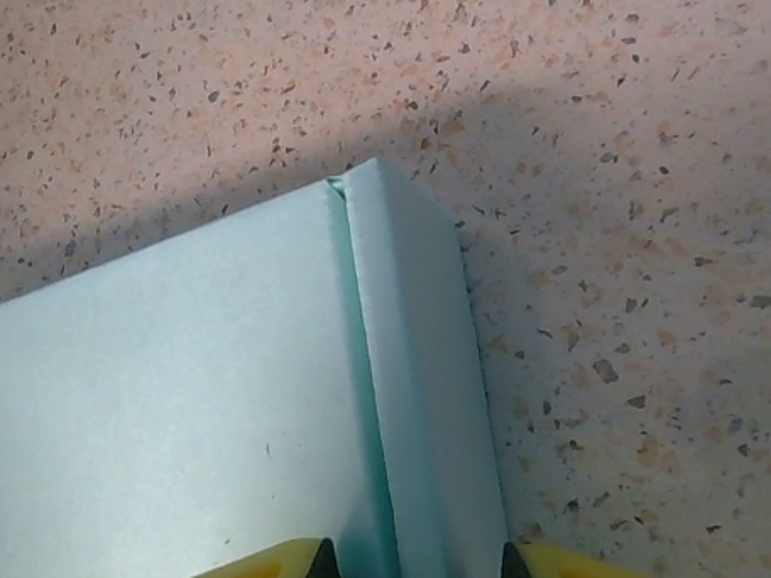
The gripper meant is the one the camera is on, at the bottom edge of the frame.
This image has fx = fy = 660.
The planar move that aligns the end effector with the box seen at column 122, row 445 is 0.052 metres left and 0.003 metres up.
Moving straight along its axis, the tool tip reaches the level of the box seen at column 122, row 445 after 0.026 metres.
